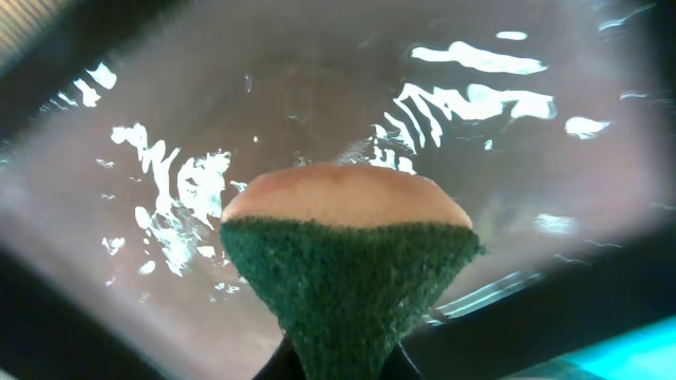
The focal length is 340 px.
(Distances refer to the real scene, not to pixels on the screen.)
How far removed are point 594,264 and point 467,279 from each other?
5.9 cm

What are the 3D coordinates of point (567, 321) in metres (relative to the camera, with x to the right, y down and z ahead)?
(0.117, 0.067, 0.173)

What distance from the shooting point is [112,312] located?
6.87 inches

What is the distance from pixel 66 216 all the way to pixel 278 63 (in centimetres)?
11.7

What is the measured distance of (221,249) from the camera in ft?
0.518

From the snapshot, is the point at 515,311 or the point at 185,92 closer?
the point at 185,92

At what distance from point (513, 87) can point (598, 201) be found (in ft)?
0.220

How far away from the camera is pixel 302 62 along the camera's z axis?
0.123m

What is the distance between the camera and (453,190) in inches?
5.68

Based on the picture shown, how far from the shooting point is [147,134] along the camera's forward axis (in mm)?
134

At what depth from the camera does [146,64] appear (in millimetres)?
123

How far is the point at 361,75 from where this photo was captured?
0.409ft

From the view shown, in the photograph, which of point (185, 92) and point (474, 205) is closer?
point (185, 92)

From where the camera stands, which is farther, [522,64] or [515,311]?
[515,311]

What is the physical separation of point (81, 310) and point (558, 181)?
23.2cm

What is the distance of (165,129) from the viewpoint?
133 millimetres

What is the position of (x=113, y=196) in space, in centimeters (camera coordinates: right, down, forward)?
(-9.7, 0.3, 14.6)

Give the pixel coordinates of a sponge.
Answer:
(349,268)
